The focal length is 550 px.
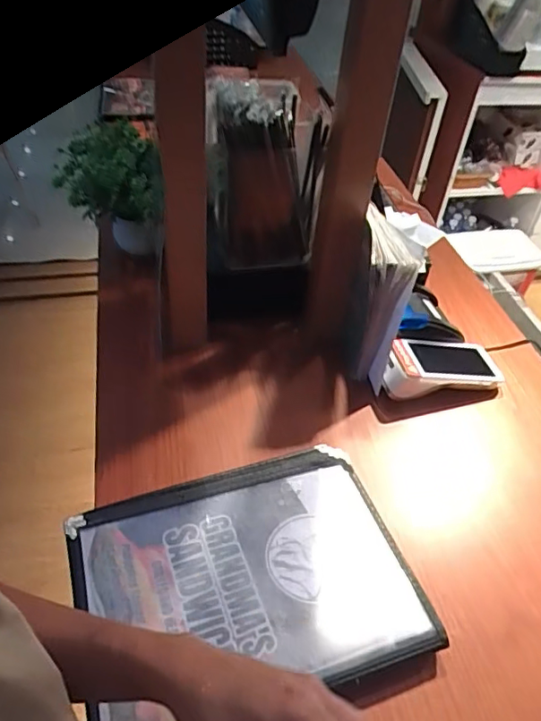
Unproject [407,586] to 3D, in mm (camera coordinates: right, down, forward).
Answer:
(135, 223, 546)

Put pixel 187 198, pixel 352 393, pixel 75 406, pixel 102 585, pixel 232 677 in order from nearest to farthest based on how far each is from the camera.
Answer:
pixel 232 677
pixel 102 585
pixel 187 198
pixel 352 393
pixel 75 406

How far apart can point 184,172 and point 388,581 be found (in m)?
0.516

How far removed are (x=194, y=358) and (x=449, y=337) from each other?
14.44 inches

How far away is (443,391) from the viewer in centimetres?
75.4

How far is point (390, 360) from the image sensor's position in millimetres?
745

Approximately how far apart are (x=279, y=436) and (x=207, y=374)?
149 mm

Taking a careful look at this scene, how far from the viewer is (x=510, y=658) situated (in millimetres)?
534

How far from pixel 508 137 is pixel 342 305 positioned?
73.08 inches

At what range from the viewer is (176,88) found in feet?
1.913

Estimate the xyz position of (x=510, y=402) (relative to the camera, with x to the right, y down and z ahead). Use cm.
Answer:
(34.0, 6.0, 78.5)

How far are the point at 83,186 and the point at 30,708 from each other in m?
0.737

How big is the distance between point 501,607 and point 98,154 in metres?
0.800

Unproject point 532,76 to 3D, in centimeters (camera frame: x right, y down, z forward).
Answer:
(96.3, -104.6, 203.7)

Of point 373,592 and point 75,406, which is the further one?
point 75,406

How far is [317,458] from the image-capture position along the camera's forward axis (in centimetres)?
67.0

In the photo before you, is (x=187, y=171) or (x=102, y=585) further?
(x=187, y=171)

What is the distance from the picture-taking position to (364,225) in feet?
2.390

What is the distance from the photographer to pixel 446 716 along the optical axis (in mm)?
491

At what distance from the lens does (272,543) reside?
1.897 feet

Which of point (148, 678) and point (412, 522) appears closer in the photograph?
point (148, 678)

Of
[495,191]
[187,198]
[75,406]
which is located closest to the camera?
[187,198]

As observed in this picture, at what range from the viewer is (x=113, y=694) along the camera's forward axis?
0.378 m
